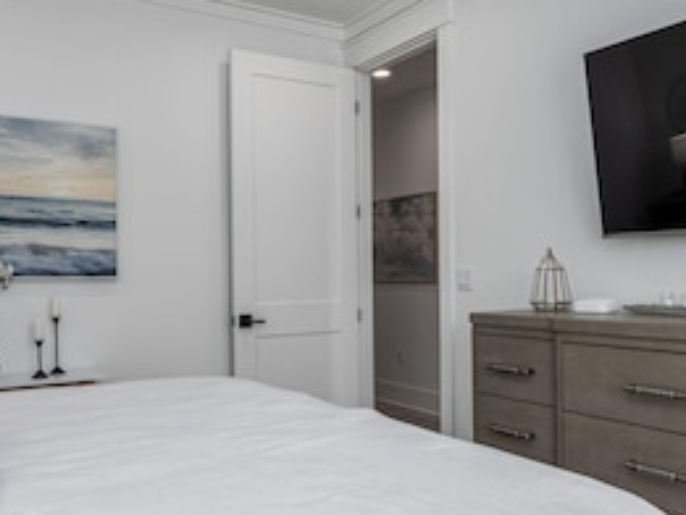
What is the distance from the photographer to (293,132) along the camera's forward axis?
400 cm

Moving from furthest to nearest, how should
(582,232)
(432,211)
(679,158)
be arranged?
(432,211) > (582,232) > (679,158)

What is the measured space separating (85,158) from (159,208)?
452mm

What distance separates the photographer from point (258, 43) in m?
4.10

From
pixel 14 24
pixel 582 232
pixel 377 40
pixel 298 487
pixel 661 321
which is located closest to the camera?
pixel 298 487

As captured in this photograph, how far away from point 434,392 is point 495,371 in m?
2.90

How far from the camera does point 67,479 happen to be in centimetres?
126

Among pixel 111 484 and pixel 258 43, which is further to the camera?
pixel 258 43

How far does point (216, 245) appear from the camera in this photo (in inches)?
154

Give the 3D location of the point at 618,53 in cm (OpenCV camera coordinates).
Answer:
(102, -75, 256)

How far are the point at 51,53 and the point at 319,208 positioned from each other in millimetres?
1619

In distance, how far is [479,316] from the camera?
259 cm

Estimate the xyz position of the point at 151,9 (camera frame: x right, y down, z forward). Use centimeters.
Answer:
(-103, -133, 374)

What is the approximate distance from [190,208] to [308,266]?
2.46 feet

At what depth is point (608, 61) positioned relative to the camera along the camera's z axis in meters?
2.60

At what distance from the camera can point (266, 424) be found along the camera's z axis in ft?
5.43

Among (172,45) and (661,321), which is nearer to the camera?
(661,321)

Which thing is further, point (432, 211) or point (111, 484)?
point (432, 211)

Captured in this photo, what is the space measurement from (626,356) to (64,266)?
8.58 feet

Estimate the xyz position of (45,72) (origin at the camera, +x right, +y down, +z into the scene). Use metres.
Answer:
(-1.46, -0.91, 3.44)

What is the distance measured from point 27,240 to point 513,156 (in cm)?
233

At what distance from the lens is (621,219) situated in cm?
258

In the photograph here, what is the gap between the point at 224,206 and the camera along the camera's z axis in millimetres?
3940
